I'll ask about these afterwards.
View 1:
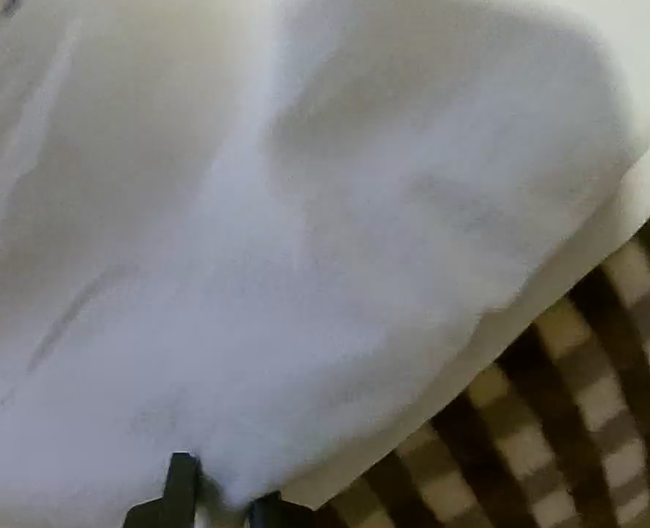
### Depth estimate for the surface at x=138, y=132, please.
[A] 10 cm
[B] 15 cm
[B]

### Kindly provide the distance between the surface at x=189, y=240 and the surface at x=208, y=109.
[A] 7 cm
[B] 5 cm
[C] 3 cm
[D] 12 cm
[B]

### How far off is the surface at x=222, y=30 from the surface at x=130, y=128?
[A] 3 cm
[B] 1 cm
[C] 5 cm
[C]

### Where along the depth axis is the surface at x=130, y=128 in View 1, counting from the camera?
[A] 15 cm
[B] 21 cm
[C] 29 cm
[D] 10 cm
[A]

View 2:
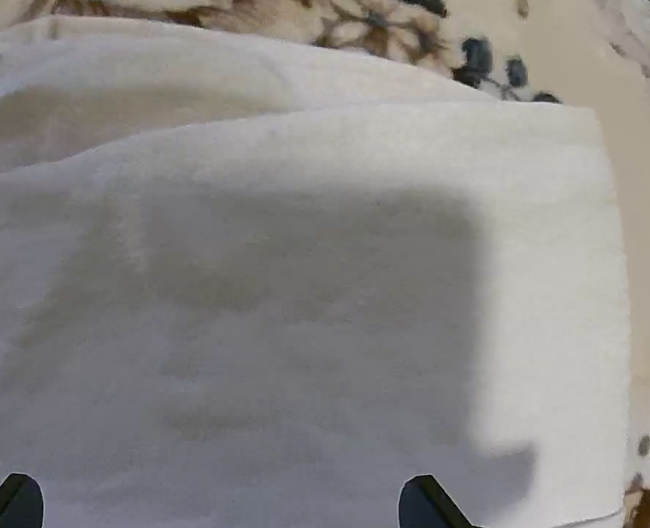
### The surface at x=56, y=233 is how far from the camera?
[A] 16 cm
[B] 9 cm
[A]

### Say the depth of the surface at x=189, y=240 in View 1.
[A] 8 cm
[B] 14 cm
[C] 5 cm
[B]

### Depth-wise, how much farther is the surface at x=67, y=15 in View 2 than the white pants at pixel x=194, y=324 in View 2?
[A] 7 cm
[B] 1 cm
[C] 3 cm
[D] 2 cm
[C]

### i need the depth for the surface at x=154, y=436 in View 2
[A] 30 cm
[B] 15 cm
[B]

